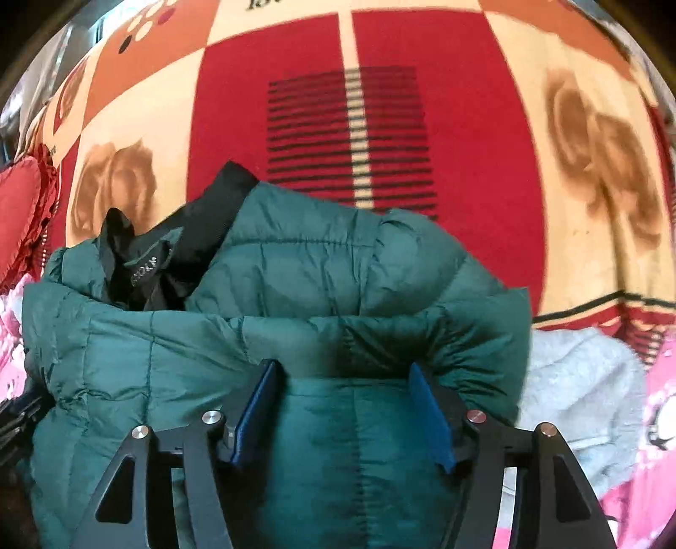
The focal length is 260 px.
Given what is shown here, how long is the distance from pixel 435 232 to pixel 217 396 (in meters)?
0.138

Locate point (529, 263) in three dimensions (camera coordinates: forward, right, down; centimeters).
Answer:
(15.8, 14.5, -2.4)

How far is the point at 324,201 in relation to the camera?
0.148 metres

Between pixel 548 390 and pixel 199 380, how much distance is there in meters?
0.211

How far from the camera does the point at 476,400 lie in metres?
0.100

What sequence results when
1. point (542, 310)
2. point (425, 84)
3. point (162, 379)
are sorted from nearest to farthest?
point (162, 379), point (425, 84), point (542, 310)

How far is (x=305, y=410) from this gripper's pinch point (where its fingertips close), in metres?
0.031

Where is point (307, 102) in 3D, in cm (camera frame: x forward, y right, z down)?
(14.8, -2.2, -13.9)

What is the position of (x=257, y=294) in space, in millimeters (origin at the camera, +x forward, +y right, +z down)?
(126, -41, -1)

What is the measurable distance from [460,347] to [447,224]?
9.1cm

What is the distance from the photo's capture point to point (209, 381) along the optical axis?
11.3cm

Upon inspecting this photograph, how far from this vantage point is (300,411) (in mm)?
106

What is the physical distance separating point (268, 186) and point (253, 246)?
4.2 centimetres

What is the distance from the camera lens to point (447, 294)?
120mm

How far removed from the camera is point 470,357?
0.355 ft

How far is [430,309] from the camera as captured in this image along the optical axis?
0.386 feet

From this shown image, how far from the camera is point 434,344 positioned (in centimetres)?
11.3

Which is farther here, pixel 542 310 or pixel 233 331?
pixel 542 310

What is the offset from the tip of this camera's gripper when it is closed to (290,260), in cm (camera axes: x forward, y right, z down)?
(0.1, -2.5, -5.4)

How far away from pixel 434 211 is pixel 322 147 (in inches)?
3.47

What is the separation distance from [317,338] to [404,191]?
0.113 metres

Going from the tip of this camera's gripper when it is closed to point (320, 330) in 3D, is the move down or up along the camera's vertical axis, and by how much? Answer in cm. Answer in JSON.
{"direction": "up", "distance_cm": 2.1}

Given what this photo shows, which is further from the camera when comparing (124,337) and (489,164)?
(489,164)

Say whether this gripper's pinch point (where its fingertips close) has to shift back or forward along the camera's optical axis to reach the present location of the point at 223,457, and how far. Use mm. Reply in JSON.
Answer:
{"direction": "back", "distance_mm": 73}

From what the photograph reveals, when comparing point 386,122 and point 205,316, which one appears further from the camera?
point 386,122

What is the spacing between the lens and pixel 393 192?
6.35 inches

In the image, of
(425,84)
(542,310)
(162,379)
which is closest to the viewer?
(162,379)
